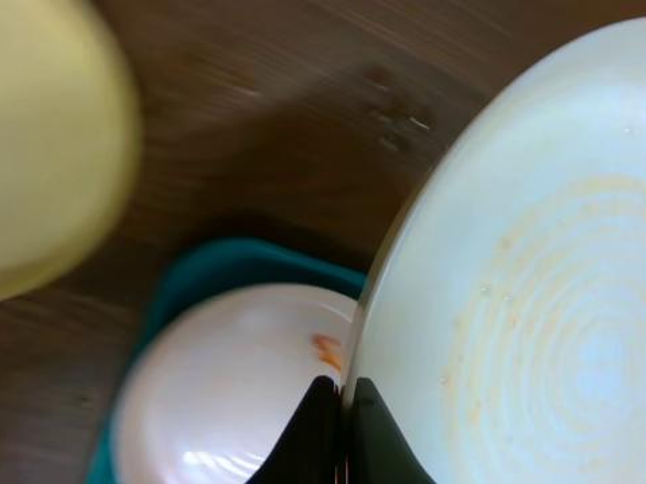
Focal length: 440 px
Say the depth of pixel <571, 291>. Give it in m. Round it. 0.12 meters
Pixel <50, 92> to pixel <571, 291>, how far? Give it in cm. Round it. 27 centimeters
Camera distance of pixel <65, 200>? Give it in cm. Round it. 25 centimeters
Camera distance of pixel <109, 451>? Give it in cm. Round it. 27 centimeters
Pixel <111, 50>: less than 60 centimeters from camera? yes
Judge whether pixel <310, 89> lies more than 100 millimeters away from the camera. yes
